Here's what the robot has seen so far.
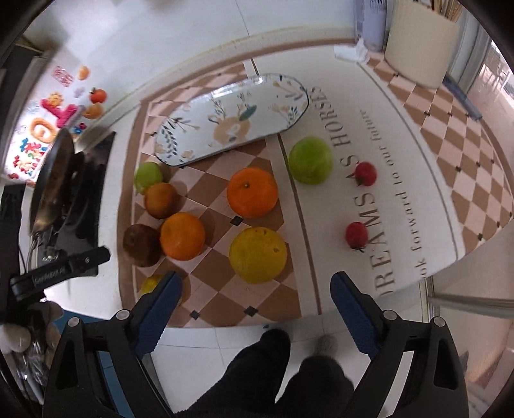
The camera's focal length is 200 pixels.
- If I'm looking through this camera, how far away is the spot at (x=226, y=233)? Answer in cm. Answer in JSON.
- {"estimate_cm": 26.5}
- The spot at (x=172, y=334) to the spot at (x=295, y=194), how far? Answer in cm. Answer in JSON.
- {"estimate_cm": 125.9}
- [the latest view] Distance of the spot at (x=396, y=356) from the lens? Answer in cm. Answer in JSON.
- {"estimate_cm": 4.3}
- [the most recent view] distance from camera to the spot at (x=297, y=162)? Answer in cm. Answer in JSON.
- {"estimate_cm": 22.0}
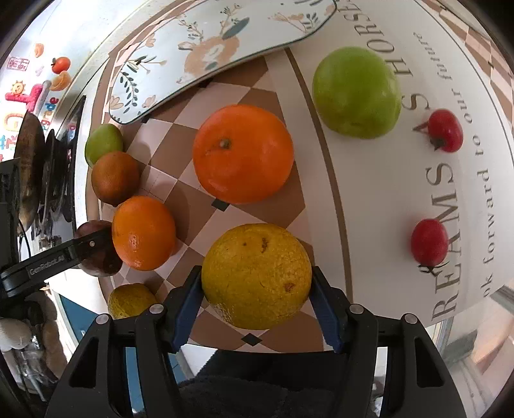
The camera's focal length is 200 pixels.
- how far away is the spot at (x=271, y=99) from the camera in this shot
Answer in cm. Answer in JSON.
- {"estimate_cm": 13.5}
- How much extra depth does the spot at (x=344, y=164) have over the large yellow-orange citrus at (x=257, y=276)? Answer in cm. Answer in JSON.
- {"estimate_cm": 3.7}
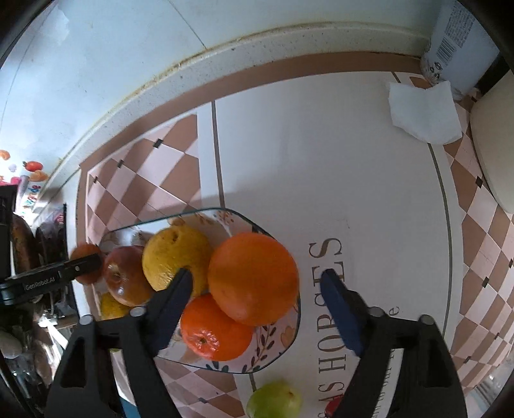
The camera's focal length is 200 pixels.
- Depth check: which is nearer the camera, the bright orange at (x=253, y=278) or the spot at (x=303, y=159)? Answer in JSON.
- {"estimate": "bright orange at (x=253, y=278)"}
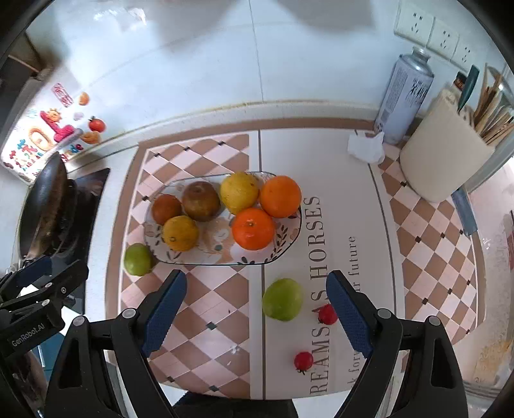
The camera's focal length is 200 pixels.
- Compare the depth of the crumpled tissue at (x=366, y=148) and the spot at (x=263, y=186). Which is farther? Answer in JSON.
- {"estimate": "crumpled tissue at (x=366, y=148)"}
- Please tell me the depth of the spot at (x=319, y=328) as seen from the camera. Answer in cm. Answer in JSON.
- {"estimate_cm": 26.1}
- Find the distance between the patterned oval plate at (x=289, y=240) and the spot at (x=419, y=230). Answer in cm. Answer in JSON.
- {"estimate_cm": 26.9}
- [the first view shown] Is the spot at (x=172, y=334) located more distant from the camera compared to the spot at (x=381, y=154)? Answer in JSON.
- {"estimate": true}
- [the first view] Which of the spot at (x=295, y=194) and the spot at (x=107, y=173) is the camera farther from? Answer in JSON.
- {"estimate": "spot at (x=107, y=173)"}
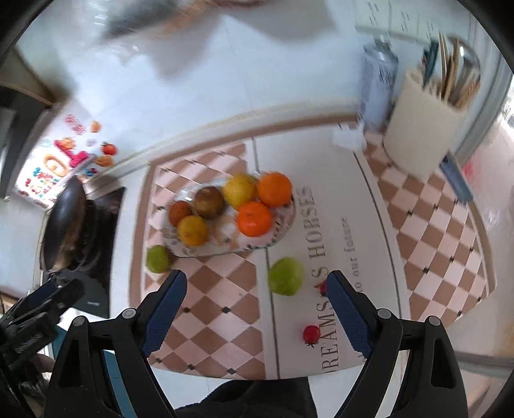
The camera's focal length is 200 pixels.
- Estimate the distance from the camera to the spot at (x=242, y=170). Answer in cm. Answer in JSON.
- {"estimate_cm": 44.2}
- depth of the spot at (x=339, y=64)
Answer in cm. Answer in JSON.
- {"estimate_cm": 31.9}
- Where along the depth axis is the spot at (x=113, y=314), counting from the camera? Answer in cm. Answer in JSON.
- {"estimate_cm": 36.8}
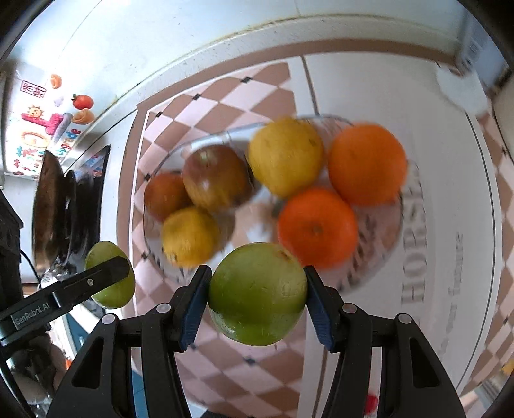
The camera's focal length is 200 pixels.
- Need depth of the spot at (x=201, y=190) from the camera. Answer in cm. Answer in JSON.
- {"estimate_cm": 15.8}
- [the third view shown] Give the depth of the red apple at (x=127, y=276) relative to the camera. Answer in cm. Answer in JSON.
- {"estimate_cm": 14.7}
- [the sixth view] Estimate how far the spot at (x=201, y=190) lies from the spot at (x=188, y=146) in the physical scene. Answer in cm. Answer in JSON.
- {"estimate_cm": 9.0}
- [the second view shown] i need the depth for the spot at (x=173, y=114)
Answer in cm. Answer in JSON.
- {"estimate_cm": 16.7}
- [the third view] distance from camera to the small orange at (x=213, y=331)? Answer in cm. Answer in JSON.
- {"estimate_cm": 12.7}
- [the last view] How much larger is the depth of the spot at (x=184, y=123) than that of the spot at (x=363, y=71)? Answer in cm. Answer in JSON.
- {"estimate_cm": 8.6}
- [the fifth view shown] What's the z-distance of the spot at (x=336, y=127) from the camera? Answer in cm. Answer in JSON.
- {"estimate_cm": 43.5}
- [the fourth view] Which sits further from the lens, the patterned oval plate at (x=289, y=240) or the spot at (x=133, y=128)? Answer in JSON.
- {"estimate": "spot at (x=133, y=128)"}
